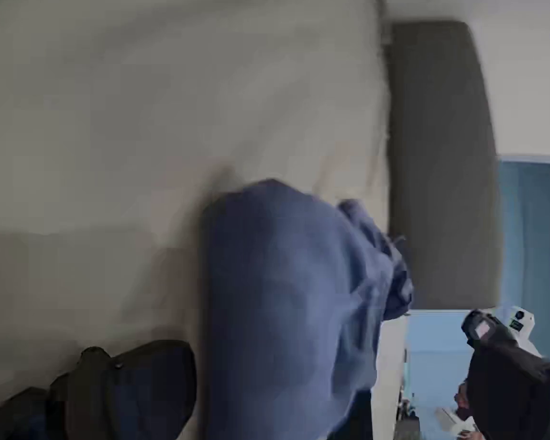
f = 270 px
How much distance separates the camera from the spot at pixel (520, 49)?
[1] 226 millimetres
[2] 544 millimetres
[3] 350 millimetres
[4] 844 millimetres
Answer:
4
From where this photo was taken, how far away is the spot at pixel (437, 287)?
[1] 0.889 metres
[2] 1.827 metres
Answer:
1
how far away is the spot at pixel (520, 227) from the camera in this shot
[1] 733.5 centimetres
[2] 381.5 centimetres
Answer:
2
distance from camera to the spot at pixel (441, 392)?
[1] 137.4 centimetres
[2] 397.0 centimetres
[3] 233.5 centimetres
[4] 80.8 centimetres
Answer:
2
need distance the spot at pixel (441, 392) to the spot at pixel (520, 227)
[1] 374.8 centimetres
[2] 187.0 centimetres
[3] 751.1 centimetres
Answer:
1
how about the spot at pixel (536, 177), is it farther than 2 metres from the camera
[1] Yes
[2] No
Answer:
1
